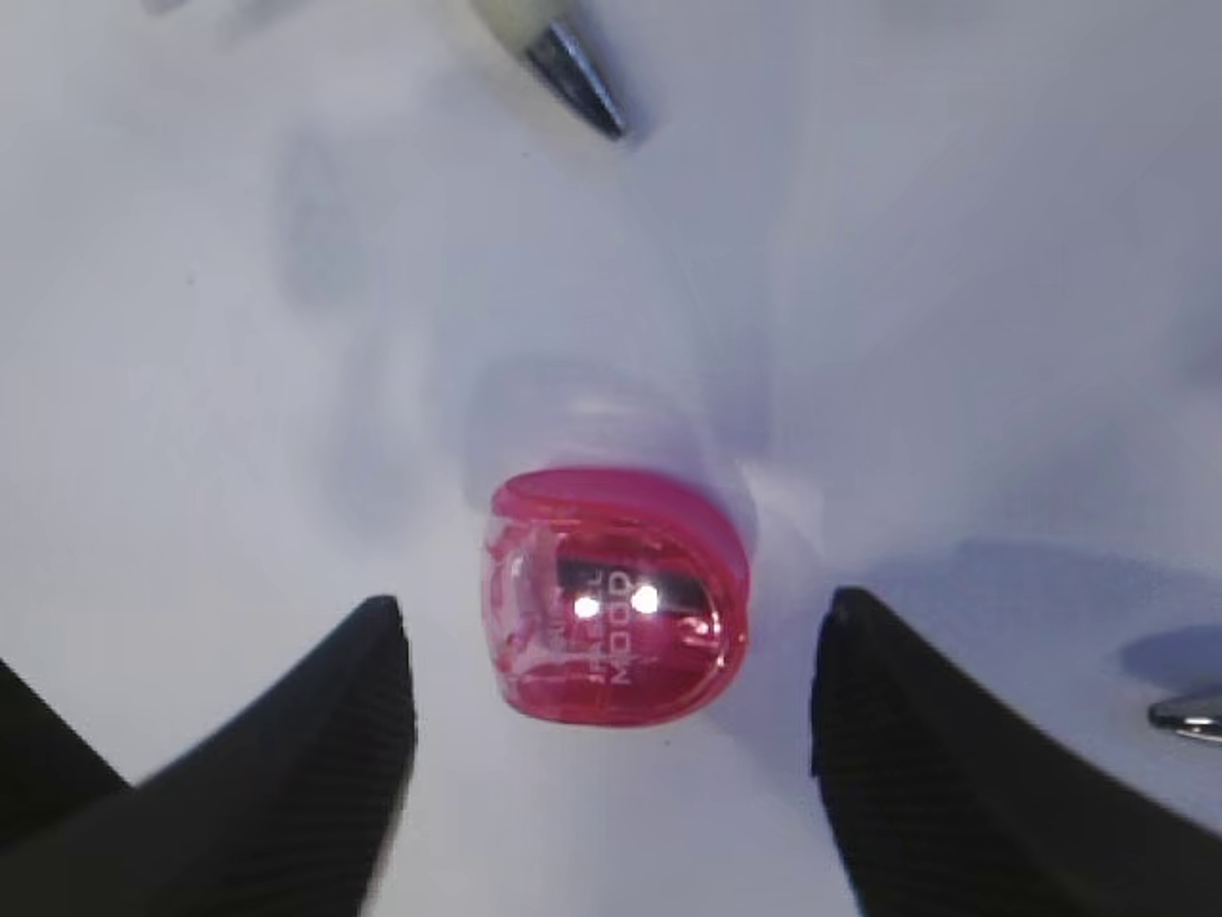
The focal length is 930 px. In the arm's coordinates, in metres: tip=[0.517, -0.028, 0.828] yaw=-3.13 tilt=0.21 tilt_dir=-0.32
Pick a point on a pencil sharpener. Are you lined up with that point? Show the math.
Pencil sharpener: pixel (615, 619)
Where the gripper would land: (624, 560)
Error right in the picture ≈ -0.001 m
Error up in the picture ≈ -0.009 m
Picture right, in the arm's axes = (cos(yaw), sin(yaw)) = (cos(-3.13), sin(-3.13)) = (-1.000, -0.012)
Picture up, in the arm's axes = (-sin(yaw), cos(yaw)) = (0.012, -1.000)
Move = error right × picture right + error up × picture up = -0.001 × (-1.000, -0.012) + (-0.009) × (0.012, -1.000) = (0.001, 0.009) m
Goal = tip + move = (0.517, -0.028) + (0.001, 0.009) = (0.518, -0.019) m
Distance to move = √(0.001² + 0.009²) = 0.009 m
Lined up (within 0.02 m)? 0.009 < 0.02, so yes
